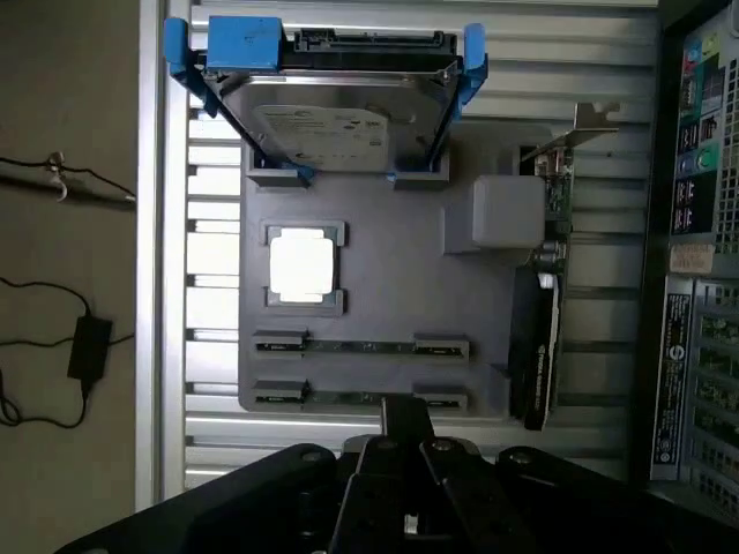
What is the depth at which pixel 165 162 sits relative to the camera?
0.333 metres

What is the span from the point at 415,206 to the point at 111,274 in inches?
44.86

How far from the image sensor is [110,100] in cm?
117.1

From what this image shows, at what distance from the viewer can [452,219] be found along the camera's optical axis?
0.283m

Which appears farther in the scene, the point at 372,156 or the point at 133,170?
the point at 133,170

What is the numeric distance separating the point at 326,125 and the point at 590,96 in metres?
0.214

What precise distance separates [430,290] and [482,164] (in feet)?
0.312

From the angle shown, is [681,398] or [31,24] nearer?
[681,398]

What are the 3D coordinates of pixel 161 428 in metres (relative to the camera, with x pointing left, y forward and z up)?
(0.157, 0.342, -0.111)

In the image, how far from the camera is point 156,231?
329mm

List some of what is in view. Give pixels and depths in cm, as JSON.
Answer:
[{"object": "tall green expansion card", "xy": [539, 323], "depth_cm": 24.5}, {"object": "grey fixture", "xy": [381, 283], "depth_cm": 31.9}, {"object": "silver hard drive", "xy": [323, 127], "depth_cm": 21.9}, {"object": "floor", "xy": [69, 346], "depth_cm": 121.8}, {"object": "processor chip", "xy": [306, 266], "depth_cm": 30.5}]

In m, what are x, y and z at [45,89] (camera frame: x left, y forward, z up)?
(0.846, 1.177, 0.506)

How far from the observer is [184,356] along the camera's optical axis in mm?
335

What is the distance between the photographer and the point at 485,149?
1.042 ft

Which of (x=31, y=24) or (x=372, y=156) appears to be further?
(x=31, y=24)

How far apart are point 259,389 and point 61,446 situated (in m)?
1.270

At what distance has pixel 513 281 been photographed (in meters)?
0.317

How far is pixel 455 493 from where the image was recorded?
86 millimetres
